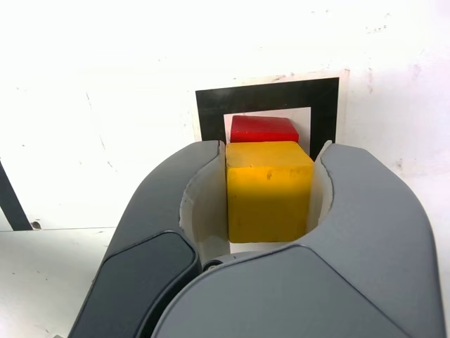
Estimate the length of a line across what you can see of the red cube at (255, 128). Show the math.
Real size ≈ 3.9 cm
Opposite edges: (230, 128), (294, 128)
Size in pixels = 294 - 230 = 64 px
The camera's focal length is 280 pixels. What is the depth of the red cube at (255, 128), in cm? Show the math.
Depth = focal length × real size / size in pixels = 280 × 3.9 / 64 = 17.1 cm
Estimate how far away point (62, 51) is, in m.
0.186
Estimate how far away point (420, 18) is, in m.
0.165
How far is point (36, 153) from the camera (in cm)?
22.0
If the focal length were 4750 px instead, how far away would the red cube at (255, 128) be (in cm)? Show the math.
Depth = focal length × real size / size in pixels = 4750 × 3.9 / 64 = 289.5 cm
